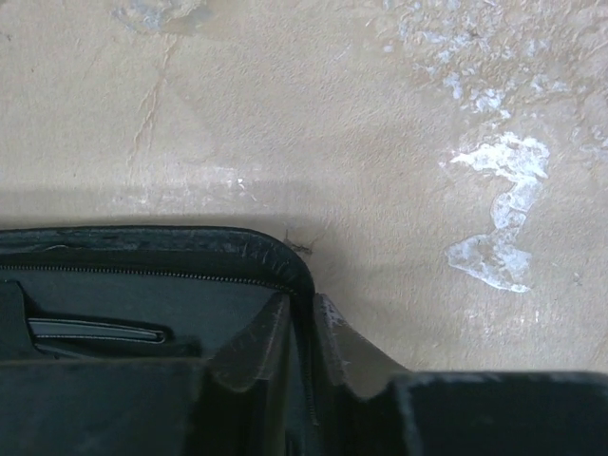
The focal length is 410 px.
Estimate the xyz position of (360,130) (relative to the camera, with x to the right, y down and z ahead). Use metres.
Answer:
(0.022, -0.038, 0.161)

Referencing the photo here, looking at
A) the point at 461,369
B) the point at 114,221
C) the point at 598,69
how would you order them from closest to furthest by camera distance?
the point at 598,69 < the point at 461,369 < the point at 114,221

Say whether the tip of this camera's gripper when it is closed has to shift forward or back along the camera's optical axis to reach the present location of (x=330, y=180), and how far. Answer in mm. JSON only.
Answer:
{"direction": "forward", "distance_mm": 18}

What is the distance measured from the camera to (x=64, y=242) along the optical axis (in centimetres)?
16.5

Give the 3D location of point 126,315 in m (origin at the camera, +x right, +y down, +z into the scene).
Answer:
(-0.074, 0.037, 0.171)

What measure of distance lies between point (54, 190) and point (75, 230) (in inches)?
1.37

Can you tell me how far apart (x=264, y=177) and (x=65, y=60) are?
0.10m

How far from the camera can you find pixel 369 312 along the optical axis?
170 mm

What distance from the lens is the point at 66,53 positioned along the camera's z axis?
18.1 cm

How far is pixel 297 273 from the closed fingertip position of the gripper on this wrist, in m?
0.01

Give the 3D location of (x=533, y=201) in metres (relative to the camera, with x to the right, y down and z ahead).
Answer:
(0.086, -0.010, 0.153)

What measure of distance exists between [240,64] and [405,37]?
65 mm

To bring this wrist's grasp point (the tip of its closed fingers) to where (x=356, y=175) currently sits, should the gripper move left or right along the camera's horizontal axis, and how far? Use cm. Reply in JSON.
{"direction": "right", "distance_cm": 2.1}

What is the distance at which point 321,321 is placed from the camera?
0.11 m

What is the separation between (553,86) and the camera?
14.7 cm

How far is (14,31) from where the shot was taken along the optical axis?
18.4 centimetres

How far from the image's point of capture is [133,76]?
176 millimetres

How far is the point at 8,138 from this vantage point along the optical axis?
19.1 cm

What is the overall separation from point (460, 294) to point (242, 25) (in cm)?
13.8

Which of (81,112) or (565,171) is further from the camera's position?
(81,112)

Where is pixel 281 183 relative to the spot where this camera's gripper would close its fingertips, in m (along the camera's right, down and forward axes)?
(-0.009, -0.046, 0.022)

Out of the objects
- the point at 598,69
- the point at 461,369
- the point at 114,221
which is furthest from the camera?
the point at 114,221

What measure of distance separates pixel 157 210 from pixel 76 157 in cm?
4.5

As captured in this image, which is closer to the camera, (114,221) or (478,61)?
(478,61)

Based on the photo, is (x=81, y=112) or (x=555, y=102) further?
(x=81, y=112)

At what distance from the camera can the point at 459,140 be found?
155 millimetres

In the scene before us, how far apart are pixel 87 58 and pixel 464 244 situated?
17.6 cm
